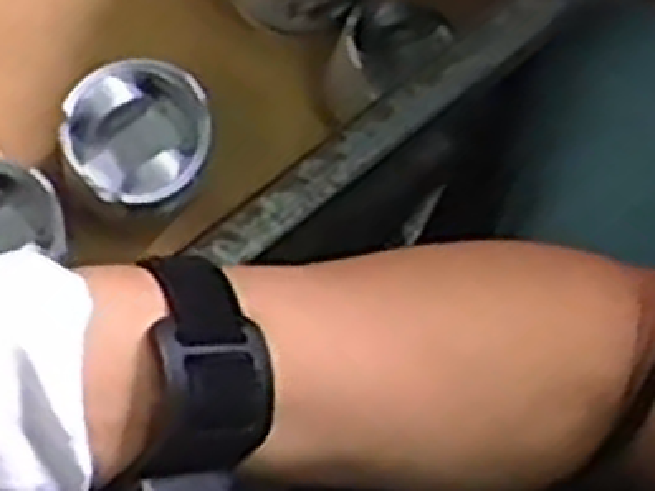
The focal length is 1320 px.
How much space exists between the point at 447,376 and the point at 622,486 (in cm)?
8.7

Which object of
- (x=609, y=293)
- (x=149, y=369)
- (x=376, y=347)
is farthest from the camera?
(x=609, y=293)

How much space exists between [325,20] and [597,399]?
51.8 cm

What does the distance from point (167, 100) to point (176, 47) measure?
2.09 inches

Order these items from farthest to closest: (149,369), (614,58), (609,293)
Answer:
(614,58) > (609,293) > (149,369)

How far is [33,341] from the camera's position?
311 mm

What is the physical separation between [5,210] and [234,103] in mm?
170

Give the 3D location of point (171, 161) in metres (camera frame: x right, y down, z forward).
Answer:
(-0.096, -0.052, 0.814)

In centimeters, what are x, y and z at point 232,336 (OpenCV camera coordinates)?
(-2.5, 2.4, 34.7)

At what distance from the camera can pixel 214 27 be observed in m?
0.90

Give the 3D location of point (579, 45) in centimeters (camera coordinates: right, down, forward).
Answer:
(13.7, -11.1, 75.0)

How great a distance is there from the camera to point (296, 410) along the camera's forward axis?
1.193ft

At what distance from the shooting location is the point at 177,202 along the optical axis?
32.16 inches

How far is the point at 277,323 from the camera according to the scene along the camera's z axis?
1.181ft

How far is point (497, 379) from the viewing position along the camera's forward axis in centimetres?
39.5

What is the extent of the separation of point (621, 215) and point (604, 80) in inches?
2.97

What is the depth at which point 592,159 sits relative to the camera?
2.495 feet

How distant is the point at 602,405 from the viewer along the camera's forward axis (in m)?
0.41

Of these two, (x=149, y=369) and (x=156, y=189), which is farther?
(x=156, y=189)

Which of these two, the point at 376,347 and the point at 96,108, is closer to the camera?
the point at 376,347

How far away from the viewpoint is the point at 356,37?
859 mm

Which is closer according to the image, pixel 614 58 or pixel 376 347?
pixel 376 347

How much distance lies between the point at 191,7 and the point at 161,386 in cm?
59.3
